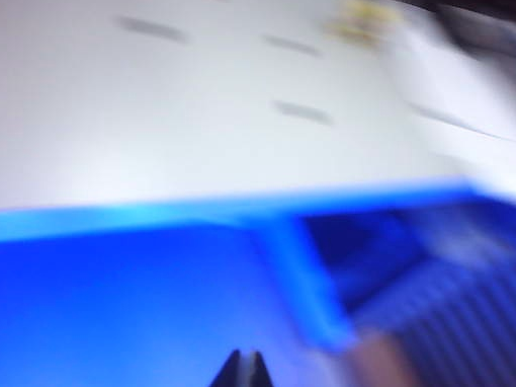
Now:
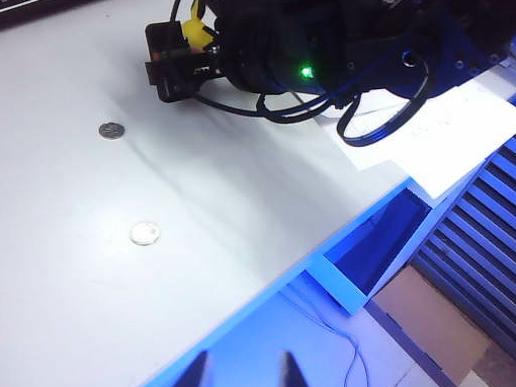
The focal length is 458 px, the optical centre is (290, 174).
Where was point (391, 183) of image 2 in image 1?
[452, 171]
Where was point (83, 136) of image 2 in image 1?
[245, 33]
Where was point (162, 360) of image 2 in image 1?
[282, 182]
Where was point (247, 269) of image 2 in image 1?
[345, 165]
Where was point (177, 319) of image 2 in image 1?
[295, 166]
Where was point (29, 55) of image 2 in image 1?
out of view
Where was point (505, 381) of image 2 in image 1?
out of view
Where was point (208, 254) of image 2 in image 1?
[320, 143]
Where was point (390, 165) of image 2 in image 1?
[453, 161]
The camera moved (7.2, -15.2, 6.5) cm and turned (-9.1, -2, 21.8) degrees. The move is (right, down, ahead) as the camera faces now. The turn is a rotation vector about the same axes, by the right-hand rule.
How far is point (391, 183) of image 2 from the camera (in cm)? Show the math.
In image 1: (452, 171)
Lens distortion: small
With the camera's turn undone = (452, 171) rotated by (9.1, 2, -21.8) degrees = (447, 33)
Parallax in y = 33 - 183 = -150 px
Pixels from centre = 33 - 174 = -141 px
Depth = (focal length * move down - pixels from centre * move ahead) / parallax = (458 * (-15.2) - (-141) * 6.5) / (-150) = (-6961.6 - (-916.5)) / (-150) = -6045.1 / (-150) = 40.3 cm
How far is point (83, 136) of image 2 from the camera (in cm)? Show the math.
In image 1: (245, 33)
Lens distortion: small
With the camera's turn undone = (245, 33) rotated by (9.1, 2, -21.8) degrees = (193, -23)
Parallax in y = -23 - 136 = -159 px
Pixels from centre = -23 - 174 = -197 px
Depth = (focal length * move down - pixels from centre * move ahead) / parallax = (458 * (-15.2) - (-197) * 6.5) / (-159) = (-6961.6 - (-1280.5)) / (-159) = -5681.1 / (-159) = 35.7 cm
